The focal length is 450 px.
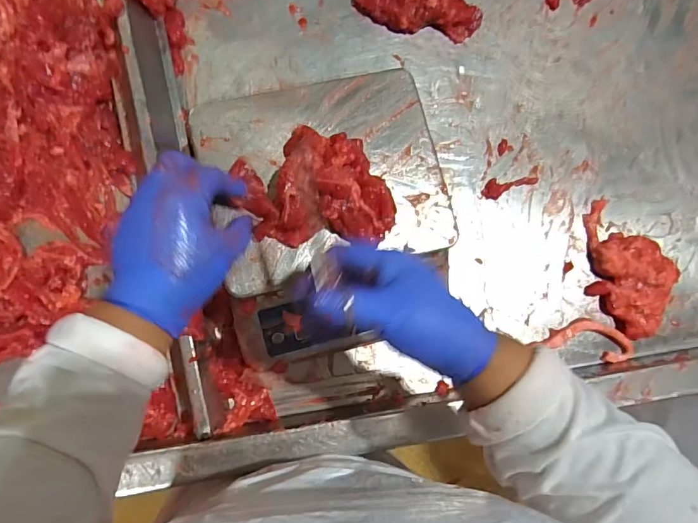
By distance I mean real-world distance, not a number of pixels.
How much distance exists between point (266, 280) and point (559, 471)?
0.863 feet

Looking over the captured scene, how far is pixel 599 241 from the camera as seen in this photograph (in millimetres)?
592

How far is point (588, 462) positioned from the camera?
0.301m

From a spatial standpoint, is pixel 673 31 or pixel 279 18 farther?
pixel 673 31

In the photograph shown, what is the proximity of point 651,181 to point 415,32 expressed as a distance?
0.367 m

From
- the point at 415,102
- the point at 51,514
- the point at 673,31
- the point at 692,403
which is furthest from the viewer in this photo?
the point at 692,403

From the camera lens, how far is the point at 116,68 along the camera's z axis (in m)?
0.509

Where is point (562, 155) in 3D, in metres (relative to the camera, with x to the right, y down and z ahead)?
(0.274, -0.137, 0.612)

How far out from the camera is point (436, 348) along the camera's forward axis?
31.1 cm

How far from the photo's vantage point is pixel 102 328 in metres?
0.284

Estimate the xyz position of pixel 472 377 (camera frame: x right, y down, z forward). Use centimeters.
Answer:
(8.4, 8.0, 31.8)

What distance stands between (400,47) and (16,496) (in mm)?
603

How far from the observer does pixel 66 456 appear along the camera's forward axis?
0.244 metres

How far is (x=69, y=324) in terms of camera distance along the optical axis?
0.285m

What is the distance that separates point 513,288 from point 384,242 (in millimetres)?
230

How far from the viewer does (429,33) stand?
61.1 centimetres

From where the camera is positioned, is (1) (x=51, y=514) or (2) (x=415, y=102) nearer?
(1) (x=51, y=514)

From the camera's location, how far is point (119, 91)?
1.681 ft

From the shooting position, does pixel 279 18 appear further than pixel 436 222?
Yes

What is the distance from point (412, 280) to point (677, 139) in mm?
541

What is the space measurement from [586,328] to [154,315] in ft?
1.656

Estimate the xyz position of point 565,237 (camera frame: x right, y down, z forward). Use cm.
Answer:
(27.1, -2.9, 59.3)

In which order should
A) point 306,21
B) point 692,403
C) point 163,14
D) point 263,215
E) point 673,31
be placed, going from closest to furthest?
point 263,215
point 163,14
point 306,21
point 673,31
point 692,403
